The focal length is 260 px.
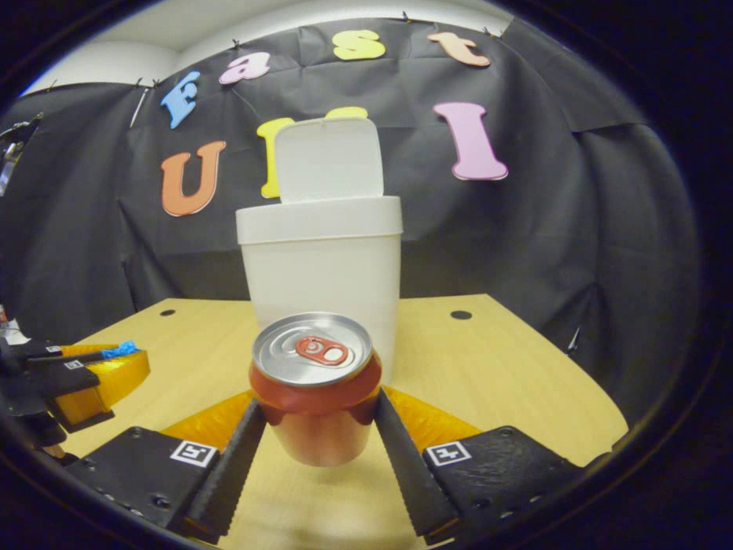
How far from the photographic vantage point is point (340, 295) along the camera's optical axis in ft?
0.92

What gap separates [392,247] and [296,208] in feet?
0.38

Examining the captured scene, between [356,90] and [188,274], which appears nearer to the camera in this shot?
[356,90]

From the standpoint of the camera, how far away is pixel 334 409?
0.306 ft

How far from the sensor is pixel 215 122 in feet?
2.03

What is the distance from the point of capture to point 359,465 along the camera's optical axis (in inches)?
7.70

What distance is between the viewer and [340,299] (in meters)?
0.28

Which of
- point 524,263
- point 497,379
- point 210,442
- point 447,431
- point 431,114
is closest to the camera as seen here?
point 210,442

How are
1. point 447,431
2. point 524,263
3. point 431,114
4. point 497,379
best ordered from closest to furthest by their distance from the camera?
1. point 447,431
2. point 497,379
3. point 431,114
4. point 524,263

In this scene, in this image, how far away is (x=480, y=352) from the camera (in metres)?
0.41

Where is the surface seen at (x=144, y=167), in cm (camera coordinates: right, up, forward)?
(-86.5, 52.1, 62.2)

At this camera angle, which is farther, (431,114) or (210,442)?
(431,114)

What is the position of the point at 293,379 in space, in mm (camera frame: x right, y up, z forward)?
(-29, -49, 93)

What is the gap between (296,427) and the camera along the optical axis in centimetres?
9.6

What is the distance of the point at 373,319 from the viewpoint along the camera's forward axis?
11.50 inches

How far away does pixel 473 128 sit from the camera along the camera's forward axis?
55.4 cm

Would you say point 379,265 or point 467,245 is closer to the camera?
point 379,265

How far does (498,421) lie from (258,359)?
0.32 meters

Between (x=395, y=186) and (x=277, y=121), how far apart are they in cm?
44.5

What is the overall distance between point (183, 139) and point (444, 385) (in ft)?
3.76

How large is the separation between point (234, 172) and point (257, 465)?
83.7 cm

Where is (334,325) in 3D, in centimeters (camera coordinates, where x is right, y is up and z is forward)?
(-1.6, -3.0, 12.8)

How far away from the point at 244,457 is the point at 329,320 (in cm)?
9.1
